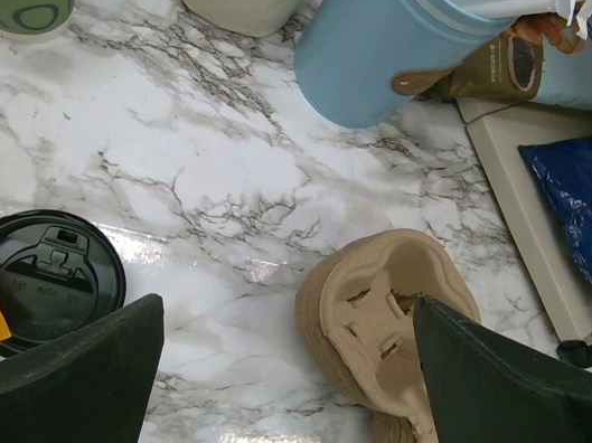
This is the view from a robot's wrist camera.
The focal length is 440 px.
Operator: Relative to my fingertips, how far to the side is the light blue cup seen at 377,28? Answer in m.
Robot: Just about 0.051 m right.
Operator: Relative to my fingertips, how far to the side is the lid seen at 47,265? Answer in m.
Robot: Just about 0.155 m left.
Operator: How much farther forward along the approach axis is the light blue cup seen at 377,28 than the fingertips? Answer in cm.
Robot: Still 20.7 cm.
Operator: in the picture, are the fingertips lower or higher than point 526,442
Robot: The fingertips are higher in the picture.
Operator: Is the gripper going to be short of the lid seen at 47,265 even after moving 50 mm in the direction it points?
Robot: yes
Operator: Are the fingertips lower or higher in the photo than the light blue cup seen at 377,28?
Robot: In the photo, the fingertips appear lower than the light blue cup seen at 377,28.
